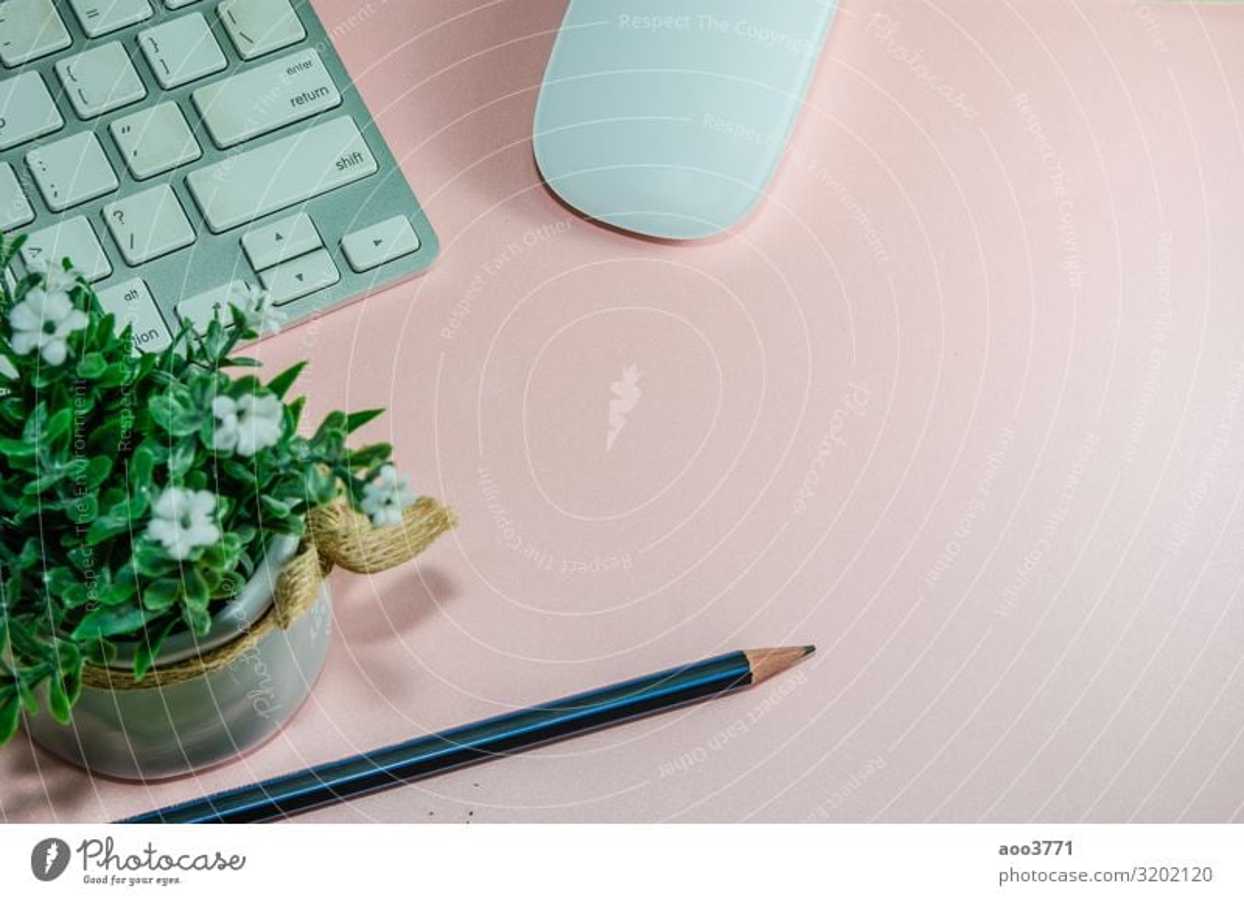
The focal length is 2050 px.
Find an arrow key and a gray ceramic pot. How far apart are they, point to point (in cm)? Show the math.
Arrow key: pixel (380, 243), depth ≈ 43.0 cm
Gray ceramic pot: pixel (201, 700), depth ≈ 37.2 cm
Difference across the image ≈ 9.3 cm
Depth difference = 43.0 − 37.2 = 5.8 cm
Straight-line distance = √(difference across the image² + depth difference²) = √(9.3² + 5.8²) = 11.0 cm
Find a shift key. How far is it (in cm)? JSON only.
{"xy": [280, 174], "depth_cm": 42.9}
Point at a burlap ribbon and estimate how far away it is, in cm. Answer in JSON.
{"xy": [304, 582], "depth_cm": 35.8}
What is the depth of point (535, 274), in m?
0.440
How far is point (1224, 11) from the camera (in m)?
0.479
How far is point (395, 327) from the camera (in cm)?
43.2
